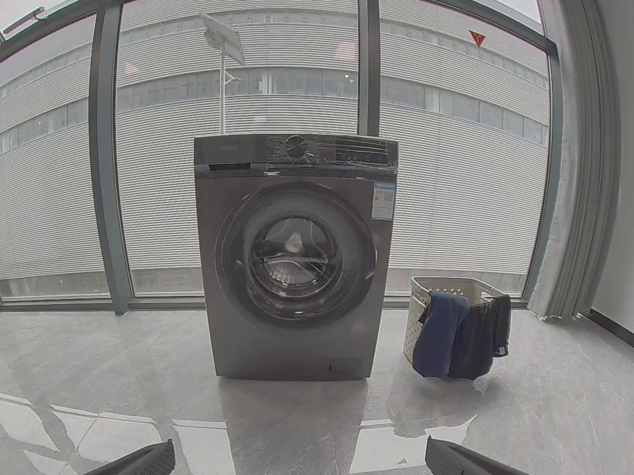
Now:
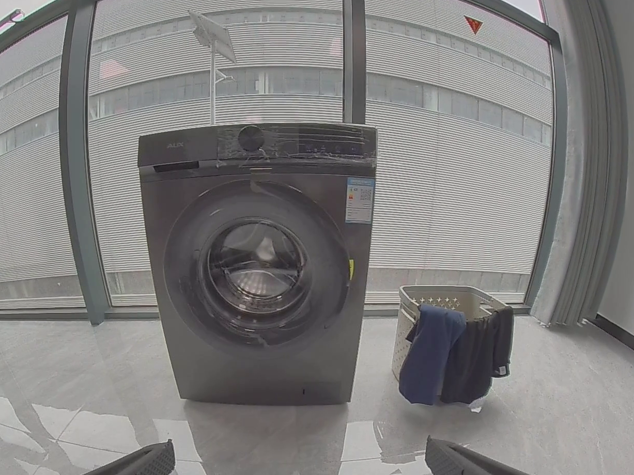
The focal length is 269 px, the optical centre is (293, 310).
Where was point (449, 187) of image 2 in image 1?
[453, 189]
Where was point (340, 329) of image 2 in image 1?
[363, 313]
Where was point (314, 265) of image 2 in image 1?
[344, 255]
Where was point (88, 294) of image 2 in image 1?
[114, 284]
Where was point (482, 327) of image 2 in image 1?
[483, 311]
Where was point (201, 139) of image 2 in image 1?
[252, 144]
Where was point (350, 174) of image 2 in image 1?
[376, 179]
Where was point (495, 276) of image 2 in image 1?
[495, 276]
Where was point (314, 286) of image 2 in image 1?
[343, 274]
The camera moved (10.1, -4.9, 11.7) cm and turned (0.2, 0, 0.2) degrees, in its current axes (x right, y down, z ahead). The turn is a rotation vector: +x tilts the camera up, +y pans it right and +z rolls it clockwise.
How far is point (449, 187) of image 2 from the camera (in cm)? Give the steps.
Same point in image 1: (453, 189)
Lens distortion: too large to triangulate
Depth by eye: about 132.4 cm
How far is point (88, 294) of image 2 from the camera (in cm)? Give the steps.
Same point in image 1: (114, 284)
Lens distortion: too large to triangulate
Depth by eye: about 133.7 cm
